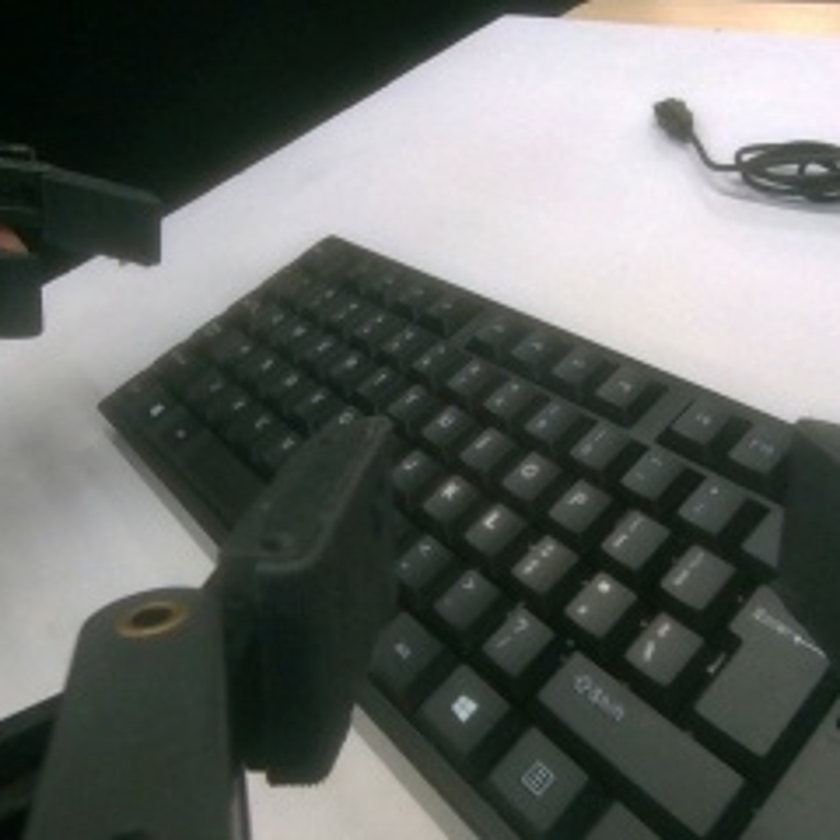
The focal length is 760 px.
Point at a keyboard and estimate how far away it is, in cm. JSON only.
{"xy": [607, 694], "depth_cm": 16.6}
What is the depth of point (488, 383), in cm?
24.8
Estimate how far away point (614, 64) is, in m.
0.47
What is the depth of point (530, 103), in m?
0.46
